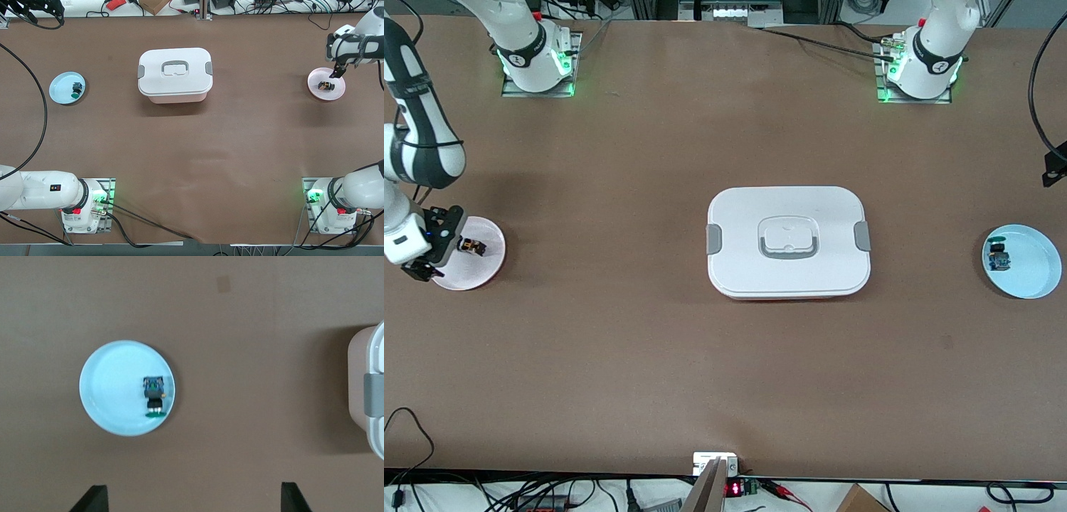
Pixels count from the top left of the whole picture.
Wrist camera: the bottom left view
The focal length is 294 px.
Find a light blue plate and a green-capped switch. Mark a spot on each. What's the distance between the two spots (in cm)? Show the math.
Light blue plate: at (110, 386), depth ≈ 57.6 cm
Green-capped switch: at (155, 395), depth ≈ 55.2 cm
Gap across the image ≈ 9.5 cm
Depth gap = 57.6 - 55.2 = 2.4 cm
Distance = sqrt(gap across the image^2 + depth gap^2) = sqrt(9.5^2 + 2.4^2) = 9.8 cm
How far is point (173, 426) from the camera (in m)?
0.589
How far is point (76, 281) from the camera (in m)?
0.551
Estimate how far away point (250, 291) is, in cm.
55.1
